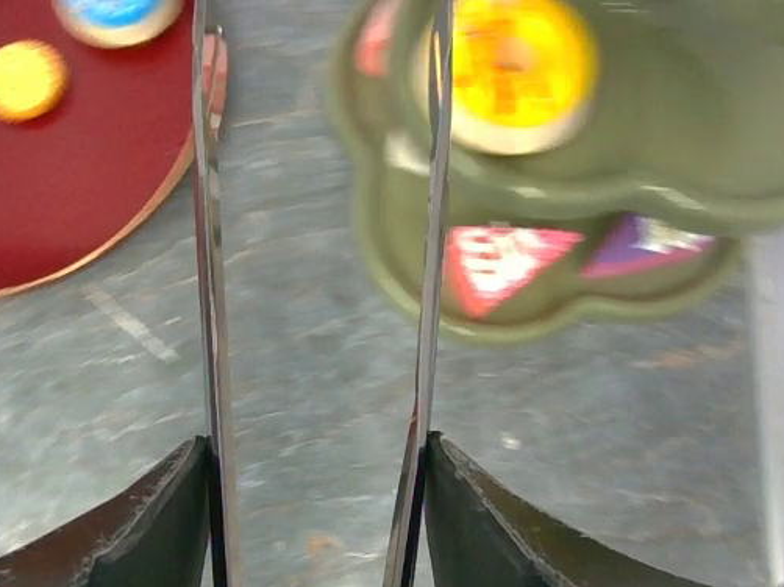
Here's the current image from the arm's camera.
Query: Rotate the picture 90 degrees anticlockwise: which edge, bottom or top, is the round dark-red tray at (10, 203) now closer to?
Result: bottom
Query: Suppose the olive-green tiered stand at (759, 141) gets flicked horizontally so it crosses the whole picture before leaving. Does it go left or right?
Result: left
